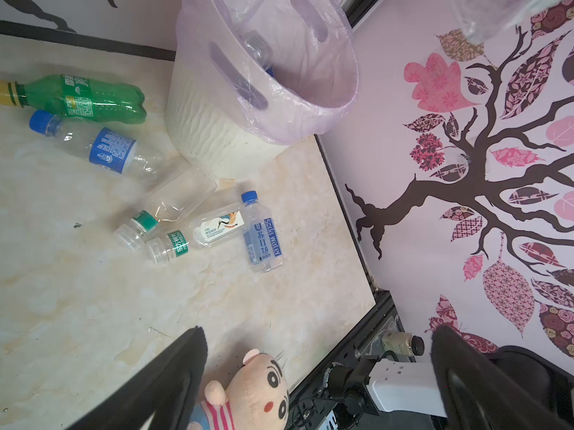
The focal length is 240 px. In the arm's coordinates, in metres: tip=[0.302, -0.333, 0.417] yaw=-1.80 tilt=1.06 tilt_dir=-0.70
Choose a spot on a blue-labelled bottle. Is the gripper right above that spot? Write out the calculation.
Blue-labelled bottle: at (108, 149)
Going straight down, the gripper lands at: (152, 328)
Offset right in the picture ~ -0.119 m
Offset up in the picture ~ 0.227 m
Picture right, in the arm's axes = (cos(yaw), sin(yaw)) = (cos(-1.80), sin(-1.80)) = (-0.227, -0.974)
Picture up, in the arm's axes = (-sin(yaw), cos(yaw)) = (0.974, -0.227)
Move = offset right * picture right + offset up * picture up = -0.119 * (-0.227, -0.974) + 0.227 * (0.974, -0.227) = (0.248, 0.064) m
Target = tip + move = (0.302, -0.333) + (0.248, 0.064) = (0.550, -0.269) m
Length of the move = sqrt(0.248**2 + 0.064**2) = 0.256 m
Lined up (within 0.02 m)? 0.256 >= 0.02, so no
